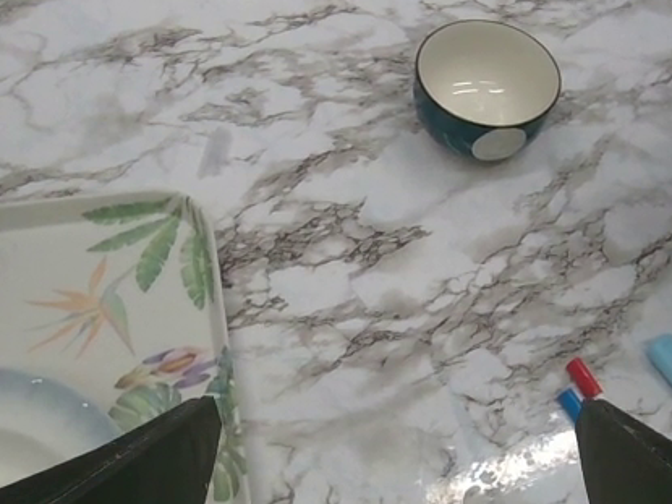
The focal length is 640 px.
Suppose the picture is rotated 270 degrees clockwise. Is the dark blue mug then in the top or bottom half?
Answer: top
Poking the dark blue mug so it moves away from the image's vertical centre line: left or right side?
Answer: left
